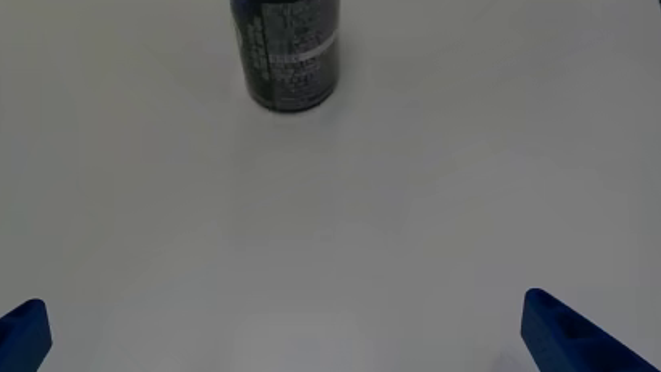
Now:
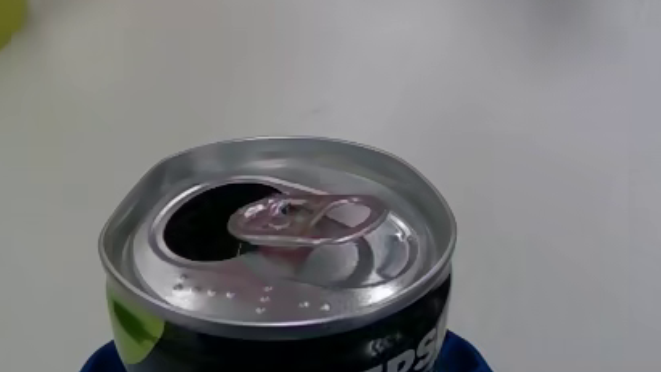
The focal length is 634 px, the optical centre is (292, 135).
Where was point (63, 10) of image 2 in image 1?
out of view
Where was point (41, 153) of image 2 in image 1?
out of view
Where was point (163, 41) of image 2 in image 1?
out of view
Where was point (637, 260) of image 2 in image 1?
out of view
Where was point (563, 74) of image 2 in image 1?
out of view
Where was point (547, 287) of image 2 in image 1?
out of view
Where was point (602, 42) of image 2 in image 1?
out of view
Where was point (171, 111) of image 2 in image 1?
out of view
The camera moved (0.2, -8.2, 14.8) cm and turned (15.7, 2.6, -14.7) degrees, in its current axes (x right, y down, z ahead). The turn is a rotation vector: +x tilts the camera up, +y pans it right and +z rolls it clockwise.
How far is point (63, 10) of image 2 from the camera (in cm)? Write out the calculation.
In image 1: out of view, so can't triangulate
Depth by eye ≈ 40.7 cm
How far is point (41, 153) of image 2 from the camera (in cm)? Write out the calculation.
In image 1: out of view, so can't triangulate
Depth by eye ≈ 32.0 cm
